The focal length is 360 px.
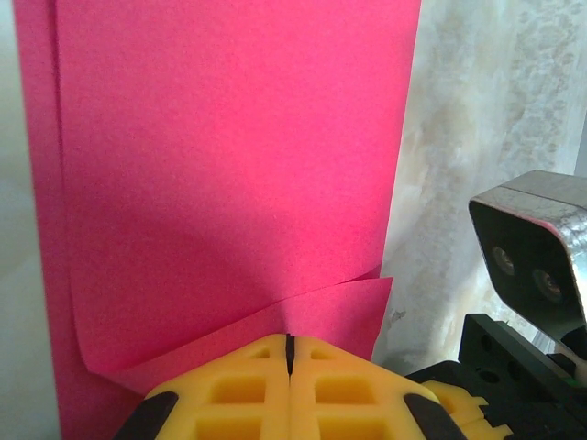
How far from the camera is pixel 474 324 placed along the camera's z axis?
145 mm

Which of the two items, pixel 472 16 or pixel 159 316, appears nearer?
pixel 159 316

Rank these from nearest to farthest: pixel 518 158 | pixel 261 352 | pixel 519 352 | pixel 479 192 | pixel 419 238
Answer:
pixel 261 352 → pixel 519 352 → pixel 419 238 → pixel 479 192 → pixel 518 158

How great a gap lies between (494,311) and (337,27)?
0.26 metres

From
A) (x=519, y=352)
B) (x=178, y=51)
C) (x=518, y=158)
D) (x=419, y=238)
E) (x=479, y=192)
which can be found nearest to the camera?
(x=178, y=51)

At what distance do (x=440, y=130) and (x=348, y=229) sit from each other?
6.7 centimetres

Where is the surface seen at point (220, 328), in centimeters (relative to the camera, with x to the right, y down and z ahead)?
(-1.5, 2.3, 8.0)

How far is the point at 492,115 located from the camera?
0.18 meters

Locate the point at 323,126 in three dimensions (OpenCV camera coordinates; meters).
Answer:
(0.009, -0.024, 0.091)

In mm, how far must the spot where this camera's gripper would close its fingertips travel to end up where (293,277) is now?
20

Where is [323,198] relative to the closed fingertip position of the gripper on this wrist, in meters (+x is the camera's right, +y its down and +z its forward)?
(0.009, -0.041, 0.002)

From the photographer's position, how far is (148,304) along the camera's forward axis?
66mm

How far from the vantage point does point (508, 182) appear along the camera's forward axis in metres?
0.11

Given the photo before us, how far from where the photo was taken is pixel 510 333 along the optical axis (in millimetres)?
137

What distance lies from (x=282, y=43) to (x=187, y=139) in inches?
1.22

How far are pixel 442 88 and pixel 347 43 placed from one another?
0.207ft

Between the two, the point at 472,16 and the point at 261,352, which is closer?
the point at 261,352

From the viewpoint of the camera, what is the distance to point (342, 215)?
0.10 m

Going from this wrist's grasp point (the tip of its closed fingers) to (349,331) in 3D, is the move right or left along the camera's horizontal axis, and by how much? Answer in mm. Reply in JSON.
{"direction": "right", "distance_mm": 20}

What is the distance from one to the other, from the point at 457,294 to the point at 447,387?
86 mm

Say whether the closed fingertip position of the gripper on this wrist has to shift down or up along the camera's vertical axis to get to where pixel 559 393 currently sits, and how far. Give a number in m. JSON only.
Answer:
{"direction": "down", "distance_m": 0.018}

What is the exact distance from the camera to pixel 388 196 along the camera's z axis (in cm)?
11.9

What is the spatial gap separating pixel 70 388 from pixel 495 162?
21.9 cm

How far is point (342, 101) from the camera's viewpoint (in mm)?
94

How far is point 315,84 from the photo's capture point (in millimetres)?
86

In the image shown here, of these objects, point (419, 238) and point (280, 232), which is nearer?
point (280, 232)

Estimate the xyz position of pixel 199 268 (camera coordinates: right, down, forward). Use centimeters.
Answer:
(-1.8, 0.9, 7.3)
